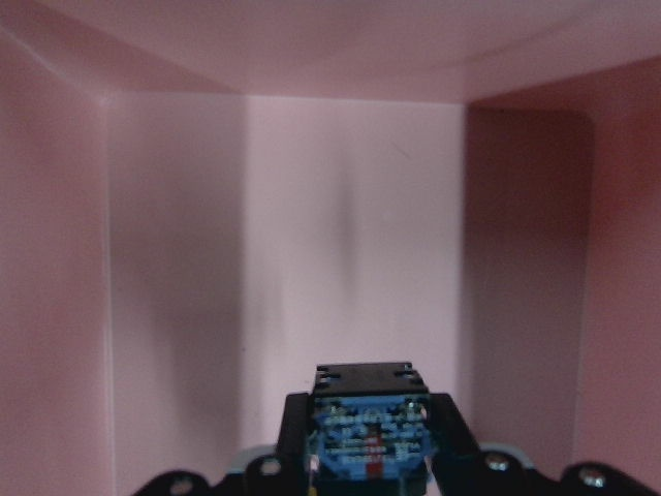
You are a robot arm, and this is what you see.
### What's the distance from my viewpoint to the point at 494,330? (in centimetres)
26.6 centimetres

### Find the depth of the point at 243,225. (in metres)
0.253 metres

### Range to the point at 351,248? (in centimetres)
25.7 centimetres

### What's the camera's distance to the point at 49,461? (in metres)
0.216 metres

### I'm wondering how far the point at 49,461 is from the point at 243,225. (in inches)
5.5 inches

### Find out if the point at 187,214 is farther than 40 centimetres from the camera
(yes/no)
no

